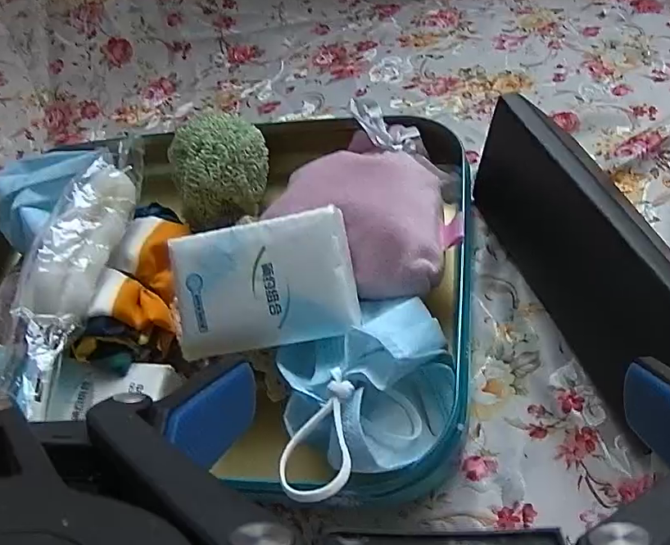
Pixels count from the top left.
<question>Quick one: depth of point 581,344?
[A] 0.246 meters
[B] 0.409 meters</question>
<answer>[A]</answer>
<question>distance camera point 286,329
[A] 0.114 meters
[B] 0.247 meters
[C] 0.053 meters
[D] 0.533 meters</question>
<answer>[B]</answer>
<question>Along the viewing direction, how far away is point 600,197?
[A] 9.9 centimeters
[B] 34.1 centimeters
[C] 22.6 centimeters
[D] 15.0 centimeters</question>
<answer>[C]</answer>
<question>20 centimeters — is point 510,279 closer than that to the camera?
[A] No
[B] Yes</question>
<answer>[A]</answer>
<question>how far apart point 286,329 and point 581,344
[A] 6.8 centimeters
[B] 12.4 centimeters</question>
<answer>[B]</answer>
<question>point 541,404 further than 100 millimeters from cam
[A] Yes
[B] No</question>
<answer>[A]</answer>
